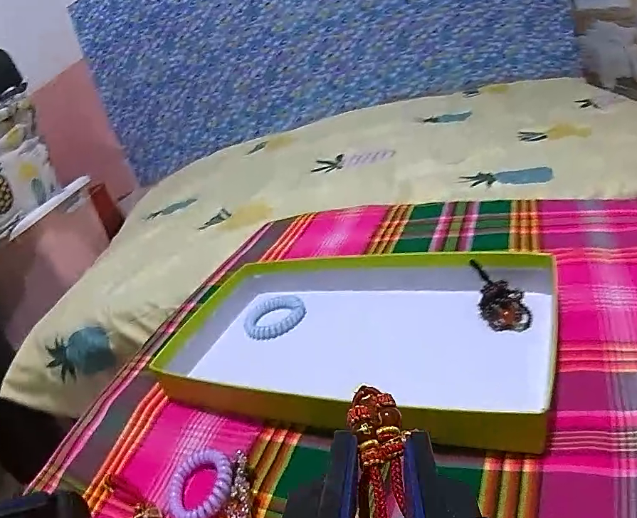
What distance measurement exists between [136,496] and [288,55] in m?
1.434

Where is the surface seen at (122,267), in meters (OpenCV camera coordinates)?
(-0.414, 0.004, 0.864)

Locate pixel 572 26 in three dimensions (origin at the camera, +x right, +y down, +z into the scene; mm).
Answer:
(877, -912, 1259)

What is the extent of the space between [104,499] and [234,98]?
4.672 ft

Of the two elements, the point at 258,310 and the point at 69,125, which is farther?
the point at 69,125

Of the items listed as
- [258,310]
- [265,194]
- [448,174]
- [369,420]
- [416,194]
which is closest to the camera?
[369,420]

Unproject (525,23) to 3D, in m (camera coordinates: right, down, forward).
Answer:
(0.689, -0.881, 1.285)

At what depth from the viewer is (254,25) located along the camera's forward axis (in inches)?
52.87

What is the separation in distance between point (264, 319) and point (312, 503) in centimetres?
30.3

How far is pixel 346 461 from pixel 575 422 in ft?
0.543

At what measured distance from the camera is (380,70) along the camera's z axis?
140.8 centimetres

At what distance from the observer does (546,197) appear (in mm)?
594

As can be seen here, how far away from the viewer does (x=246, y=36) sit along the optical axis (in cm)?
136.3

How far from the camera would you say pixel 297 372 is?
303 mm

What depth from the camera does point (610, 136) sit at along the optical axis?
0.795m

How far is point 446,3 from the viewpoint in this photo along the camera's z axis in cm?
128.2

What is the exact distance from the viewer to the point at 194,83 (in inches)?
56.53

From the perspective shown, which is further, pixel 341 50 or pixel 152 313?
pixel 341 50

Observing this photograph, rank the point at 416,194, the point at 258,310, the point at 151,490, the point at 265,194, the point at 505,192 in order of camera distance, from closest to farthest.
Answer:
the point at 151,490 < the point at 258,310 < the point at 505,192 < the point at 416,194 < the point at 265,194

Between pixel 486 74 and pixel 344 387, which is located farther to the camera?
pixel 486 74

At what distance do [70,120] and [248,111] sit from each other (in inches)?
27.30

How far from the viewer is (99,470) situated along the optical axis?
275 mm

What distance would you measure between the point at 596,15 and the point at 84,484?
65.75 inches
